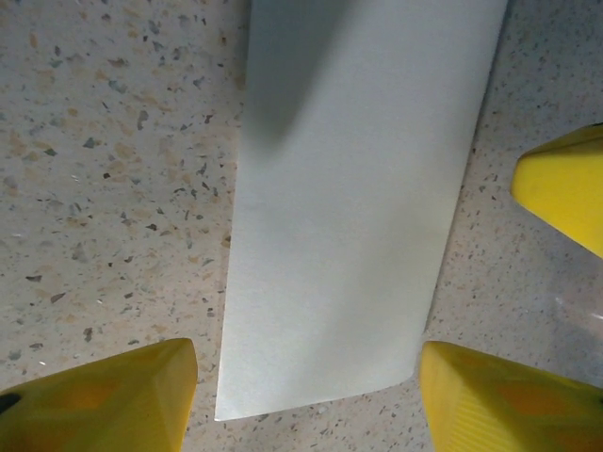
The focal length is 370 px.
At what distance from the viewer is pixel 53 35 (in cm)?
8.1

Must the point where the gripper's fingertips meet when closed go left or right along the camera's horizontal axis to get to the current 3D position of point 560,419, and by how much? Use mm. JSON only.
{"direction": "right", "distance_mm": 40}

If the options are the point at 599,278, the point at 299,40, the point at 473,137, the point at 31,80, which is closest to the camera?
the point at 31,80

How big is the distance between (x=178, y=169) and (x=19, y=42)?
0.141 ft

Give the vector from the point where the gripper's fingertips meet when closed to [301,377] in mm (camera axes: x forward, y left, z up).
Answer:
(57, 1, -28)

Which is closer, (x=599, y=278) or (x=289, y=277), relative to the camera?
(x=289, y=277)

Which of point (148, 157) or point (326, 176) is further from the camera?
point (326, 176)

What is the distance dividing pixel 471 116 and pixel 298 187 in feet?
0.283

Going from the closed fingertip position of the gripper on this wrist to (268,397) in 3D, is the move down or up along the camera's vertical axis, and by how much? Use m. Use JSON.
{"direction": "down", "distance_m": 0.034}

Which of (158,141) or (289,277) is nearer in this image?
(158,141)

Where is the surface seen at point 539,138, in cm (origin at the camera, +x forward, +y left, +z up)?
(18.4, -12.0, 4.4)

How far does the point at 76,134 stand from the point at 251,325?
80 mm

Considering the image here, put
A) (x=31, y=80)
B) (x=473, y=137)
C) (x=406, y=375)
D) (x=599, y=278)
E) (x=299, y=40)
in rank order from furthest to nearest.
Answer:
(x=599, y=278) → (x=406, y=375) → (x=473, y=137) → (x=299, y=40) → (x=31, y=80)

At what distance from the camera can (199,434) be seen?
5.25 inches

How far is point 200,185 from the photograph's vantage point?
10.7 cm

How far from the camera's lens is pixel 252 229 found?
0.391 feet

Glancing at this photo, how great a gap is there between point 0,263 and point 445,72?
15.5 centimetres

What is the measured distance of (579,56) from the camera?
0.590 ft

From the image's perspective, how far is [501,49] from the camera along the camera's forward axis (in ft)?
0.498

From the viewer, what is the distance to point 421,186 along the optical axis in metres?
0.152

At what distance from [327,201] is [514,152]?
4.26 inches

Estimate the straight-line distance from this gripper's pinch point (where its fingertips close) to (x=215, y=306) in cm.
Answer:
4.1

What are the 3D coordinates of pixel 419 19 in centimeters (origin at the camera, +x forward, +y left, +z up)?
(12.7, -4.1, 7.2)

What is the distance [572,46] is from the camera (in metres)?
0.174

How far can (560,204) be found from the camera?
114 mm

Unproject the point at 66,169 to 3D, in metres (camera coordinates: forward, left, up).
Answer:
(0.089, 0.058, 0.014)

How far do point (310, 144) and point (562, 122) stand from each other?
0.152 m
